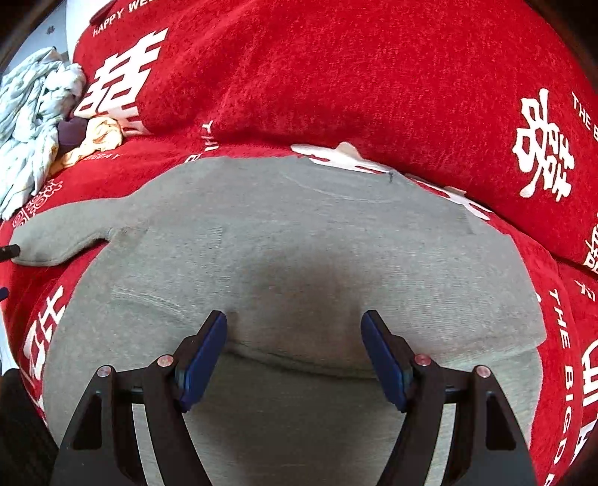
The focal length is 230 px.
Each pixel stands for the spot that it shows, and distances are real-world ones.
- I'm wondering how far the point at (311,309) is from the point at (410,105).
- I get 26.9cm.
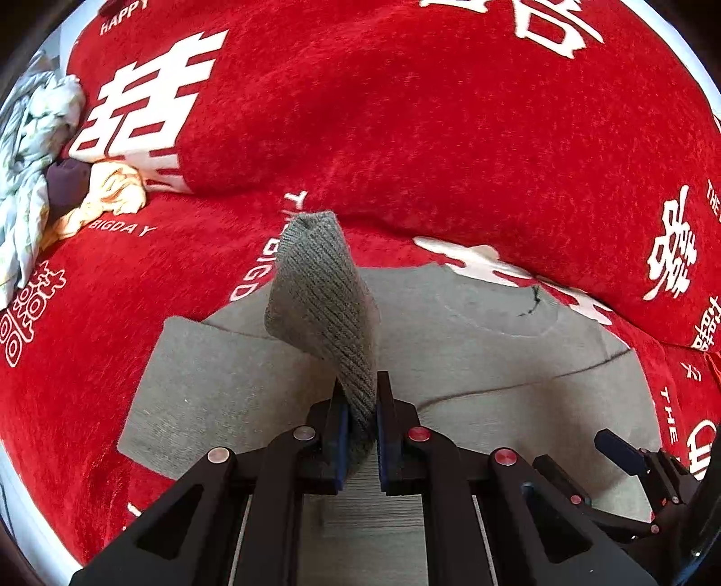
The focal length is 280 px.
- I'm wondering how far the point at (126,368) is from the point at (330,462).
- I get 24.7cm.
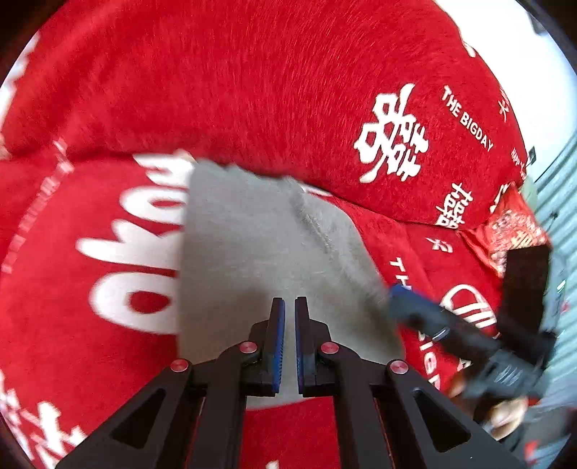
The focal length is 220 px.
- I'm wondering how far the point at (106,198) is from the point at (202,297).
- I get 20.8cm.
